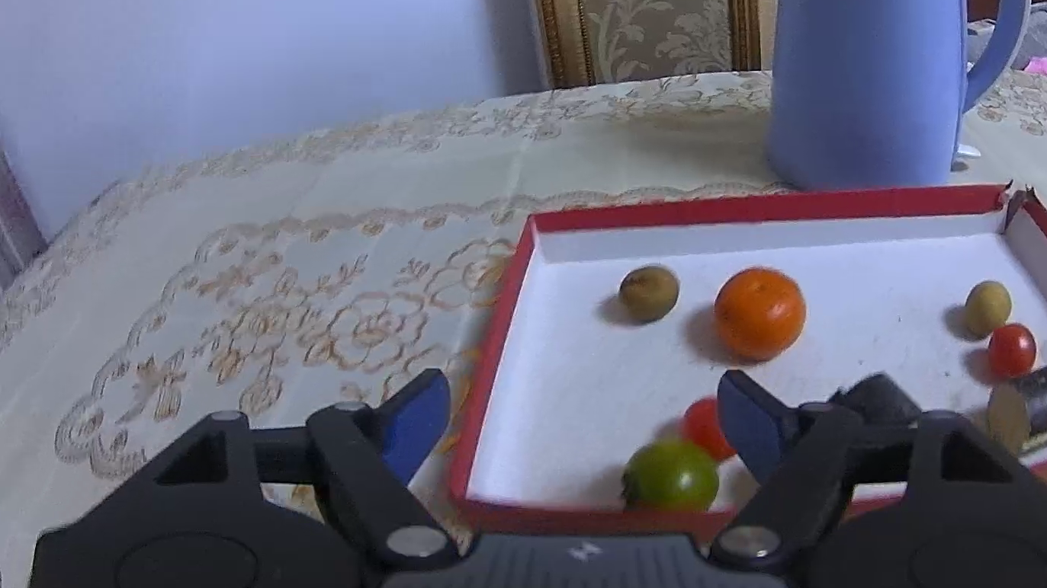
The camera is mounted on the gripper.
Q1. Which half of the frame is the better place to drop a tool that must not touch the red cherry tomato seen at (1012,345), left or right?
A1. Left.

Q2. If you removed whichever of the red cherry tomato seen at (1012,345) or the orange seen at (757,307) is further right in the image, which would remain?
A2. The orange.

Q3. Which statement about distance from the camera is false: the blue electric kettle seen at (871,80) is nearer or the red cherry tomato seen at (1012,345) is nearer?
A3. The blue electric kettle is nearer.

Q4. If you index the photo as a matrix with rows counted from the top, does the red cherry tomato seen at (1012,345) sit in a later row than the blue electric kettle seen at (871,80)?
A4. Yes.

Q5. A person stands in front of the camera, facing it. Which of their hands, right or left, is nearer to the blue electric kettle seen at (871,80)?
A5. Left.

